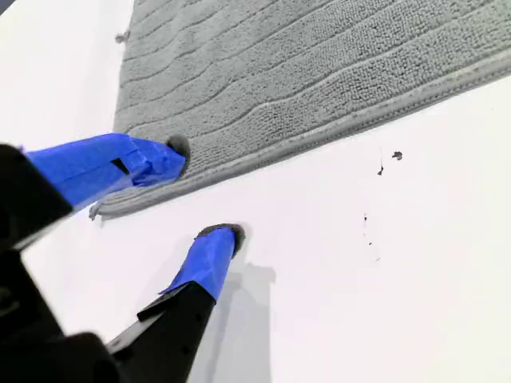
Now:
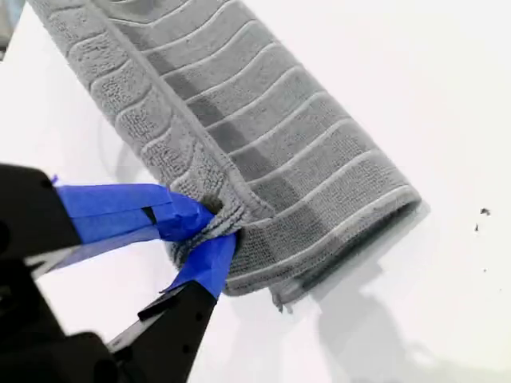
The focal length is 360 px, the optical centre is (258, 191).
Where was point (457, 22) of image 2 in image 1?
out of view
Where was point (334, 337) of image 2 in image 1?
[185, 241]
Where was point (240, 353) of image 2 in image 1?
[90, 237]
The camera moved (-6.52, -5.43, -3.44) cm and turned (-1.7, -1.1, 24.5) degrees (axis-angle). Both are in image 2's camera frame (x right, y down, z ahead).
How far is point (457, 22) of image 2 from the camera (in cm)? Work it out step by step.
Same point in image 1: out of view, so can't triangulate
Estimated depth ≈ 17.6 cm
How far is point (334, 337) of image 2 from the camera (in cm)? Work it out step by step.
Same point in image 1: (185, 241)
Lens distortion: small
Without the rotation = (185, 241) rotated by (1.7, 1.1, -24.5) degrees = (217, 254)
Parallax in x = 217 - 334 = -117 px
Pixels from centre = 217 - 258 = -41 px
Depth = (focal length × move right - pixels from centre × move ahead) / parallax = (360 × (-6.52) - (-41) × (-3.44)) / (-117) = (-2347.2 - 141.04) / (-117) = -2488.24 / (-117) = 21.3 cm
